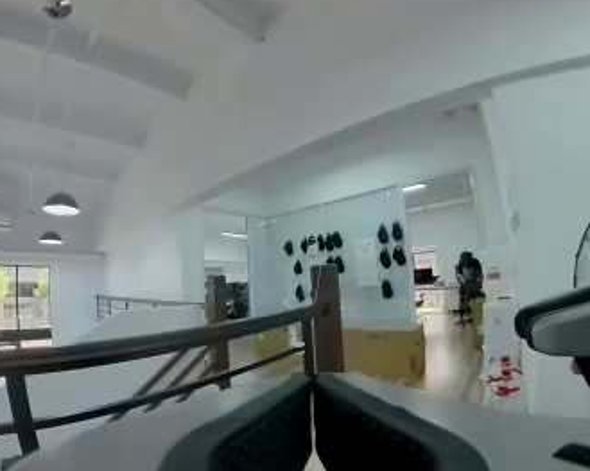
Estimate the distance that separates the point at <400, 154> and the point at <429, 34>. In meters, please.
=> approximately 2.11 metres
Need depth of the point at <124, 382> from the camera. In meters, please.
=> approximately 1.82 metres
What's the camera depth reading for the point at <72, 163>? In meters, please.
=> approximately 3.95 metres
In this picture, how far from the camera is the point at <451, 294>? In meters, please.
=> approximately 4.90 metres
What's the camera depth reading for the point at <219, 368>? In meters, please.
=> approximately 2.47 metres
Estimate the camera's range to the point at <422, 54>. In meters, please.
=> approximately 1.35 metres
